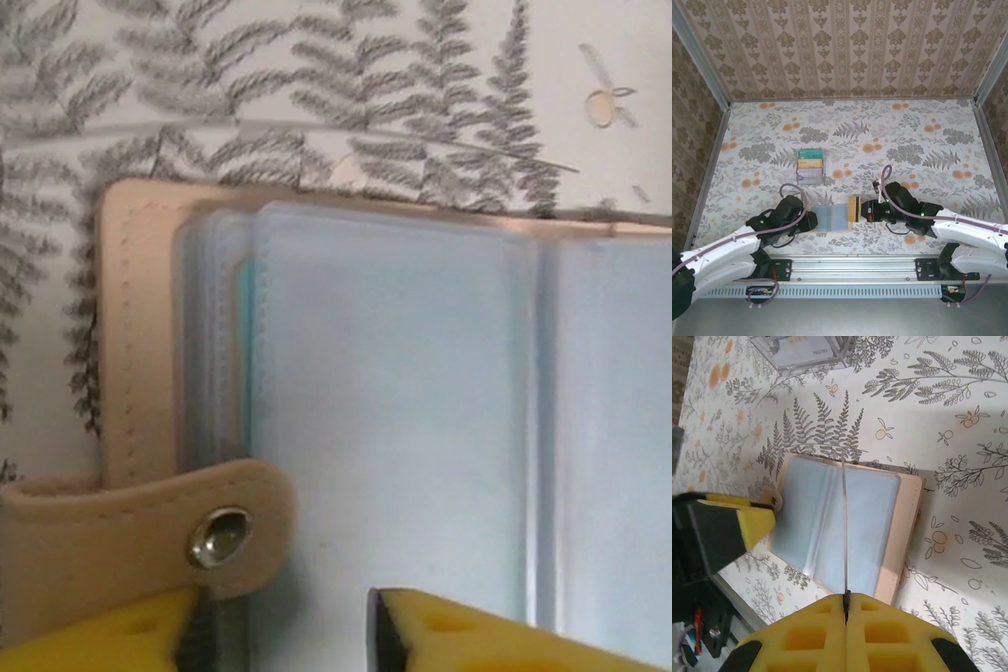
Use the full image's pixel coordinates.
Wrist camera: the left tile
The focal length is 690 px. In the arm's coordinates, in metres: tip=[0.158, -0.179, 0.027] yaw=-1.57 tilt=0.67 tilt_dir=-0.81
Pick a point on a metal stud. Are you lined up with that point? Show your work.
Metal stud: at (223, 539)
Where the gripper would land if lowered vertically: (254, 595)
Gap right in the picture ≈ -0.009 m
Gap up in the picture ≈ 0.012 m
Picture right, in the arm's axes = (cos(yaw), sin(yaw)) = (cos(-1.57), sin(-1.57)) = (0.001, -1.000)
Picture up, in the arm's axes = (-sin(yaw), cos(yaw)) = (1.000, 0.001)
Move = gap right * picture right + gap up * picture up = -0.009 * (0.001, -1.000) + 0.012 * (1.000, 0.001) = (0.012, 0.009) m
Target = tip + move = (0.158, -0.179) + (0.012, 0.009) = (0.170, -0.170) m
Distance to move = sqrt(0.012^2 + 0.009^2) = 0.015 m
Lined up (within 0.02 m)? 0.015 < 0.02, so yes
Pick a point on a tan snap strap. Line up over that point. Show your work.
Tan snap strap: at (141, 535)
Where the gripper would land if lowered vertically: (254, 595)
Gap right in the picture ≈ -0.020 m
Gap up in the picture ≈ 0.014 m
Picture right, in the arm's axes = (cos(yaw), sin(yaw)) = (cos(-1.57), sin(-1.57)) = (0.001, -1.000)
Picture up, in the arm's axes = (-sin(yaw), cos(yaw)) = (1.000, 0.001)
Move = gap right * picture right + gap up * picture up = -0.020 * (0.001, -1.000) + 0.014 * (1.000, 0.001) = (0.014, 0.020) m
Target = tip + move = (0.158, -0.179) + (0.014, 0.020) = (0.172, -0.159) m
Distance to move = sqrt(0.014^2 + 0.020^2) = 0.024 m
Lined up to begin with (within 0.02 m)? 0.024 >= 0.02, so no
